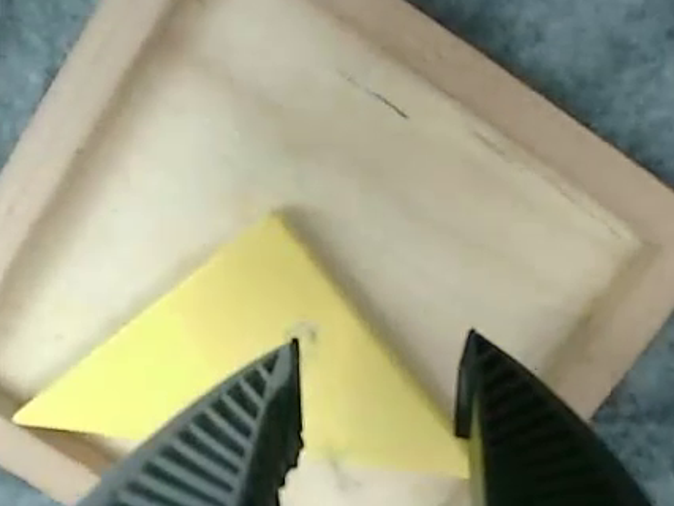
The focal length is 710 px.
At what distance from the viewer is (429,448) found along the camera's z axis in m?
0.14

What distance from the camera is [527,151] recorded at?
5.25 inches

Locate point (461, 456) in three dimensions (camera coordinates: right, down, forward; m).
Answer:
(0.025, 0.041, 0.143)

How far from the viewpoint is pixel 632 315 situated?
0.447 ft

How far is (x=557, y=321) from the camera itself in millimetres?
142

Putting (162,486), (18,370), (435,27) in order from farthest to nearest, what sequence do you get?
(18,370) → (435,27) → (162,486)

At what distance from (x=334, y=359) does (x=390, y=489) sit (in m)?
0.03

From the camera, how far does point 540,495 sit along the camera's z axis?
3.38 inches

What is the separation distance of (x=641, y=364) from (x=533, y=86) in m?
0.06

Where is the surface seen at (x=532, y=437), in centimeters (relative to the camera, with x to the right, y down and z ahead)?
(2.7, 2.5, 9.7)

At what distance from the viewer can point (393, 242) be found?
14.3 centimetres

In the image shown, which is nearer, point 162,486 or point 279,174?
point 162,486

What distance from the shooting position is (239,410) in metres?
0.11

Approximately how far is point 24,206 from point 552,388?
11.1 cm

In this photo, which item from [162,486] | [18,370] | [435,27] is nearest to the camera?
[162,486]

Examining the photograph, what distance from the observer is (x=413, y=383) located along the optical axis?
14.4cm

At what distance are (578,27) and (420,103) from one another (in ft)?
0.11

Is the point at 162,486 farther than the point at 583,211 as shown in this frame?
No

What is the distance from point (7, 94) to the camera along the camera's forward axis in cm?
14.8

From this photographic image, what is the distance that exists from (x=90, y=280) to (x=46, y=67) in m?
0.04

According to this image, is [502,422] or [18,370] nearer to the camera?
[502,422]

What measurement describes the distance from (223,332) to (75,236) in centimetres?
3.6

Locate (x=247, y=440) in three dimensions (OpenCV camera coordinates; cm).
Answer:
(-1.3, 2.7, 10.2)
